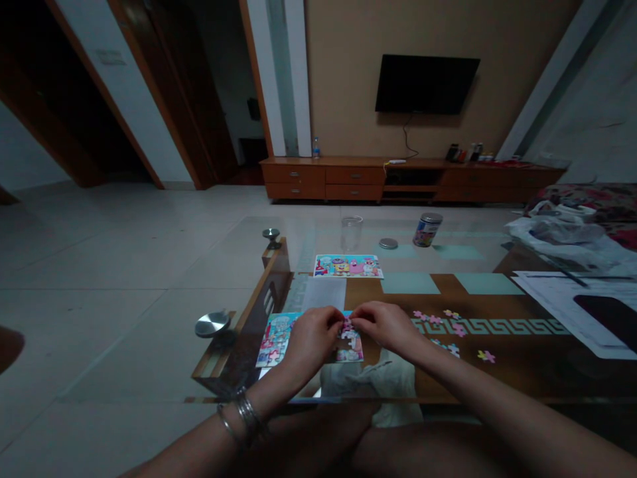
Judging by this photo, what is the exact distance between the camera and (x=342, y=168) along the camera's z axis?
5.136 feet

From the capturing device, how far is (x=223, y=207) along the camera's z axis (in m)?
1.847

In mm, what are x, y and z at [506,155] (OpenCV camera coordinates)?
(1664, -978, 1649)

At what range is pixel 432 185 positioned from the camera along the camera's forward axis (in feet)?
5.421

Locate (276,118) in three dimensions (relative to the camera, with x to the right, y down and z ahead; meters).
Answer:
(-0.320, -1.243, 1.626)

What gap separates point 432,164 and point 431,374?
1913 mm

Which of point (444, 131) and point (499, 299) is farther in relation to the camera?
point (444, 131)

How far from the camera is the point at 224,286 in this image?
1027mm

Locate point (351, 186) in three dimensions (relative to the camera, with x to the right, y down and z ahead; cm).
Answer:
(26.7, -56.6, 164.0)

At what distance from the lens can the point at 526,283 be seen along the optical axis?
41.6cm

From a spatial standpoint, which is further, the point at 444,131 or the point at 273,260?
the point at 444,131

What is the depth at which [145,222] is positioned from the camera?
157.5 cm

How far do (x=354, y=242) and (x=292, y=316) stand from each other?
0.280 metres

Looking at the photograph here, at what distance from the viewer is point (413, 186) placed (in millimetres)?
1629

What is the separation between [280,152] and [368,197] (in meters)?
0.910

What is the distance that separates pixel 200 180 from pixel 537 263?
260.1cm

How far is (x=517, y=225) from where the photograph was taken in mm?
583

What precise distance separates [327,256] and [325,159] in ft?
5.306

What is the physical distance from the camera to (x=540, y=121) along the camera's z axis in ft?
4.651

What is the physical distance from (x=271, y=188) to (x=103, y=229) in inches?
44.45
